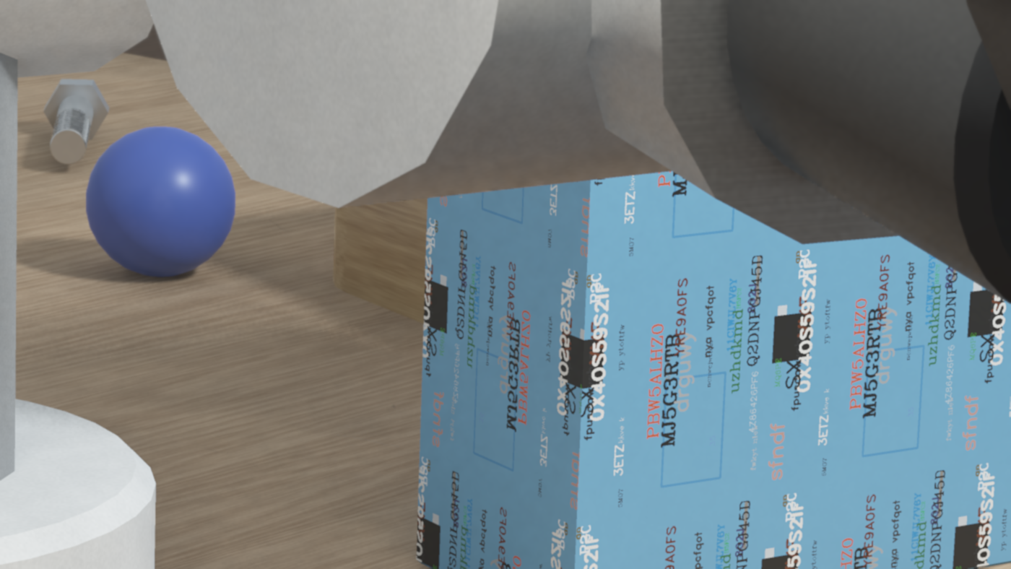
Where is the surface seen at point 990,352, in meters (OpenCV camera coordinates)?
(0.107, 0.015, 0.869)

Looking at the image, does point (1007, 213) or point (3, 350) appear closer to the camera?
point (1007, 213)

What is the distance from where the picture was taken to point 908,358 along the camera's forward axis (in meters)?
0.856

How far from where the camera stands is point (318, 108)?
21.93 inches

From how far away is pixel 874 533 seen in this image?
86.1 centimetres

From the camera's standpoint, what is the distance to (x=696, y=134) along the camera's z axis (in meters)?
0.524

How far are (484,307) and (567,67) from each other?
0.306 metres

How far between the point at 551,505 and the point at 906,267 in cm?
9.5

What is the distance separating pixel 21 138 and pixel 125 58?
16.2 cm

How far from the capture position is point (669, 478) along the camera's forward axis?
0.826 meters

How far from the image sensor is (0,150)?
2.560ft

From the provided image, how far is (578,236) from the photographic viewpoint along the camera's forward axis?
0.804 m

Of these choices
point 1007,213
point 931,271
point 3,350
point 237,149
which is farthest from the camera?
point 931,271

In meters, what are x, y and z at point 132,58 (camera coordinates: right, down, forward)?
(-0.140, -0.085, 1.480)

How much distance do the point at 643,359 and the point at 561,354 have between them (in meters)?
0.017

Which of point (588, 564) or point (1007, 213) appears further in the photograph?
point (588, 564)

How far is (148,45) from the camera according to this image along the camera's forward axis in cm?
626.6
